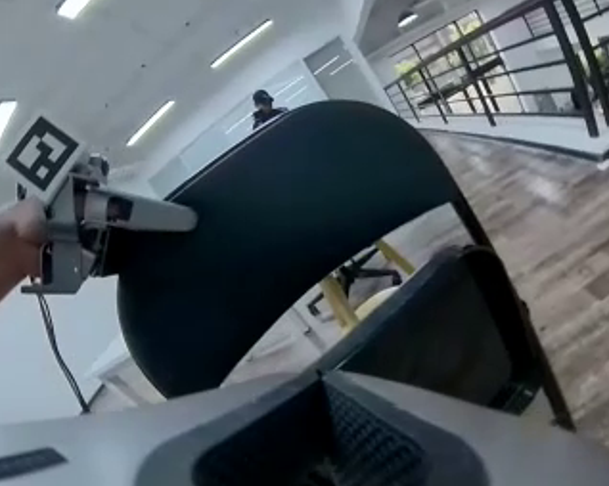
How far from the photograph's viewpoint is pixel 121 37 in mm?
3194

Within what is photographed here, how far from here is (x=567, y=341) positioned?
70.1 centimetres

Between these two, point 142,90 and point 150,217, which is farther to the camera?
point 142,90

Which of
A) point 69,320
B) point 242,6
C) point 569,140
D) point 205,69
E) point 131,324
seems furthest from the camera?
point 205,69

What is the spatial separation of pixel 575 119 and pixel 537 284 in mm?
1475

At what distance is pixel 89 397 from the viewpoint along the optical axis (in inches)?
121.73

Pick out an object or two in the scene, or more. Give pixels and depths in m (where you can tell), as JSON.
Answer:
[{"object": "seat", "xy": [454, 328]}, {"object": "backrest", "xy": [282, 217], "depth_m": 0.296}]

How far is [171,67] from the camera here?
15.285 feet

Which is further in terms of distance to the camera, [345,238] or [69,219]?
[345,238]

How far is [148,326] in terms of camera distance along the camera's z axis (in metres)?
0.293

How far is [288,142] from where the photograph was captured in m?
0.293

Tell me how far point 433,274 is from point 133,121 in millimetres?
6575

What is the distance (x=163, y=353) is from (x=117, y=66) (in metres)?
5.301

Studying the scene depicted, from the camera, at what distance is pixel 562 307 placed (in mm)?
803

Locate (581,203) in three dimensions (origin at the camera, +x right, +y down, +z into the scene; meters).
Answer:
(1.365, -0.180, 1.059)

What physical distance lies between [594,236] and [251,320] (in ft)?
4.635

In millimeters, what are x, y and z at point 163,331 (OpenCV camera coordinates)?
(-153, 97, 295)

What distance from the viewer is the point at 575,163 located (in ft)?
4.230
